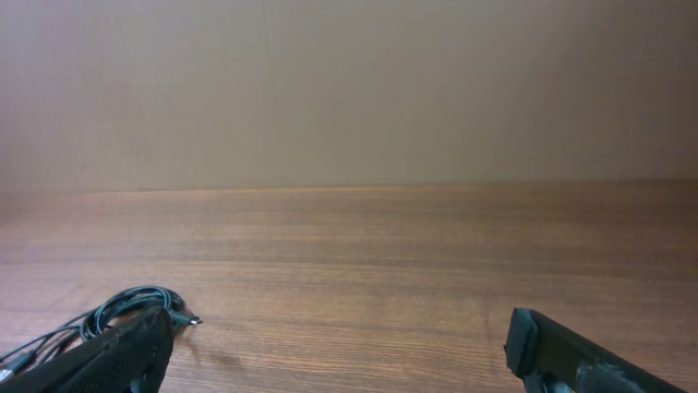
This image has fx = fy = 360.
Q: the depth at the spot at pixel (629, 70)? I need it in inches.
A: about 19.7 inches
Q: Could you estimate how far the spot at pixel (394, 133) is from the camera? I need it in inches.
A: about 23.3 inches
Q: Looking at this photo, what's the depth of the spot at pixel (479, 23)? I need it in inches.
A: about 19.7 inches
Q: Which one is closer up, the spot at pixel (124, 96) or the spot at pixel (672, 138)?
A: the spot at pixel (672, 138)
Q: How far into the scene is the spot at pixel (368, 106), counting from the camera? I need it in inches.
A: about 22.7 inches
